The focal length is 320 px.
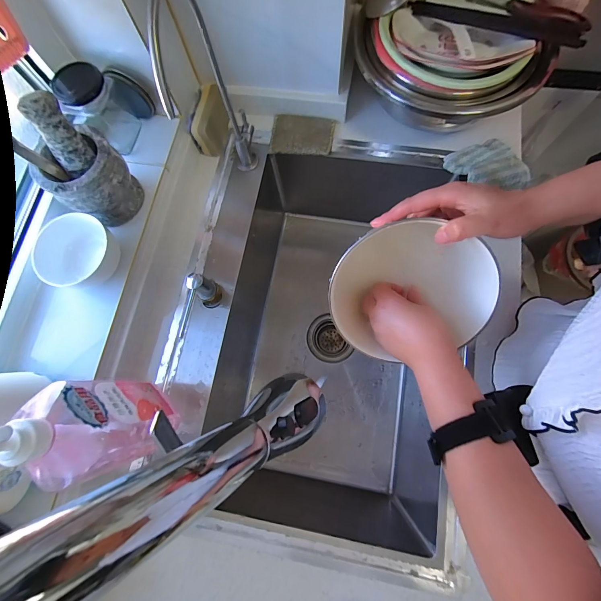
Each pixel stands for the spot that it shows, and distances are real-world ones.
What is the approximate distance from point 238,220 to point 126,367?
0.459 meters

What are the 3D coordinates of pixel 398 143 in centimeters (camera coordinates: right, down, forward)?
(17.9, -28.8, 58.2)

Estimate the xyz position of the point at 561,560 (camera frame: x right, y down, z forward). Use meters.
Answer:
(0.172, 0.172, 0.208)

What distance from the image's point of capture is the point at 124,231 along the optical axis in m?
0.486

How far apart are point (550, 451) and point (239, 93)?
673mm

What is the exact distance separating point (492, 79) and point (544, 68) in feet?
0.399

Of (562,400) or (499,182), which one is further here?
(499,182)

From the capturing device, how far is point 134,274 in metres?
0.500

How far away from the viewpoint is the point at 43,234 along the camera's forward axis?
43.7 cm

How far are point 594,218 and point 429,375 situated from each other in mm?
228

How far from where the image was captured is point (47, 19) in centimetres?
42.4

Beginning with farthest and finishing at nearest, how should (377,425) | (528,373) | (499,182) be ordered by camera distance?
(377,425)
(499,182)
(528,373)

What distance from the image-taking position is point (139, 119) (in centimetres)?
54.6

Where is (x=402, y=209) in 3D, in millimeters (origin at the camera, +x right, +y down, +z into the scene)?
(111, -99, 344)

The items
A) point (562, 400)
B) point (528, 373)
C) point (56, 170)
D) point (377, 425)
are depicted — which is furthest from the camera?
point (377, 425)

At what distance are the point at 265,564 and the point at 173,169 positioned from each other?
61.8cm

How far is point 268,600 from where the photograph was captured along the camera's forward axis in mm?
415

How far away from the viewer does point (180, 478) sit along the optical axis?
12.8cm

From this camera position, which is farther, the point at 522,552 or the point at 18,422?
the point at 18,422

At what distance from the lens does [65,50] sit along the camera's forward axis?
46.1cm

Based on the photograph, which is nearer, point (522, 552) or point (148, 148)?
point (522, 552)

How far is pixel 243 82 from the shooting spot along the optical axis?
1.822ft

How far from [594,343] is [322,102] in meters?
0.536
